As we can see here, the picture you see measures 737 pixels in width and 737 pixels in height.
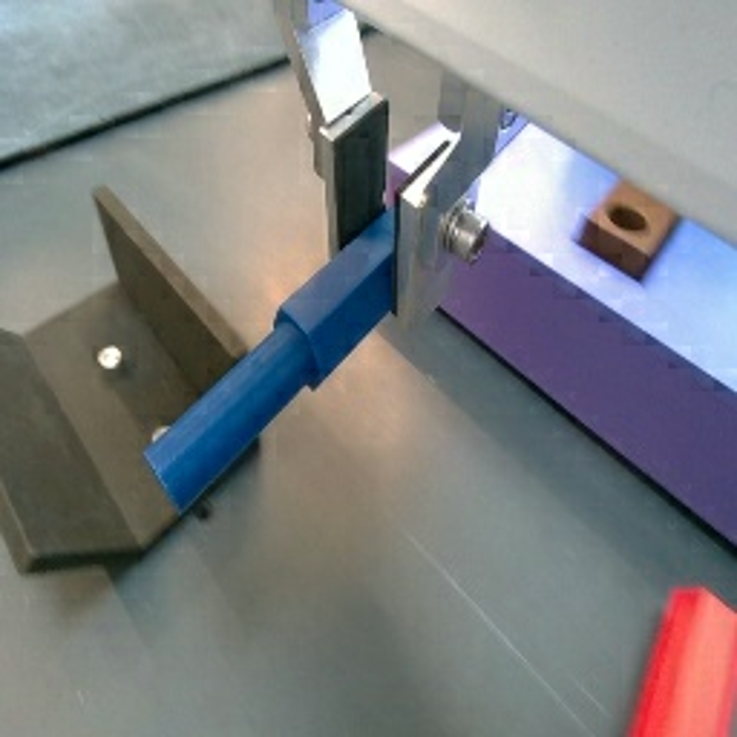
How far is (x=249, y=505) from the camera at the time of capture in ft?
0.62

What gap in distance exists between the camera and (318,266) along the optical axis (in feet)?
0.91

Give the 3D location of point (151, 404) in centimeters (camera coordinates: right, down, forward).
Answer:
(-9.6, 1.3, 20.5)

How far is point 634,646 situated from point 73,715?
0.649 feet

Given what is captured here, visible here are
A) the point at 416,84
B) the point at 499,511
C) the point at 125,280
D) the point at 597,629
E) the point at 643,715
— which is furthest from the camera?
the point at 416,84

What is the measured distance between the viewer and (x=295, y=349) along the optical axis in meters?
0.12

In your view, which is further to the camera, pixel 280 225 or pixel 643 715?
pixel 280 225

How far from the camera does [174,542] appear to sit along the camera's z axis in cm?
17.8

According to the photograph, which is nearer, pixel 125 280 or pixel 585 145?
pixel 585 145

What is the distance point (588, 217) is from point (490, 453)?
3.69 inches

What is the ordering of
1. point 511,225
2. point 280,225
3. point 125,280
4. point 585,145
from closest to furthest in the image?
point 585,145 → point 511,225 → point 125,280 → point 280,225

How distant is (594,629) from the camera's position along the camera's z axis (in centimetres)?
17.0

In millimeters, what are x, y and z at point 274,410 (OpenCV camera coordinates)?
(-24, 9, 123)

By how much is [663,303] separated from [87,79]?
39.9cm

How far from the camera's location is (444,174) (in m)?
0.11

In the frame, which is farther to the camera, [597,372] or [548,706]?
[597,372]

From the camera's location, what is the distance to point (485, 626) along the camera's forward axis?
0.551ft

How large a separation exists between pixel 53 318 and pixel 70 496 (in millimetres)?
100

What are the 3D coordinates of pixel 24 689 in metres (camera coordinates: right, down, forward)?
(-0.112, 0.080, 0.148)

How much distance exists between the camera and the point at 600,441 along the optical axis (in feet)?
0.71

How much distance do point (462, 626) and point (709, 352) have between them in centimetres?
12.6

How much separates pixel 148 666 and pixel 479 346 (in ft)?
0.62

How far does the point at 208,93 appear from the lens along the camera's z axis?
0.40m
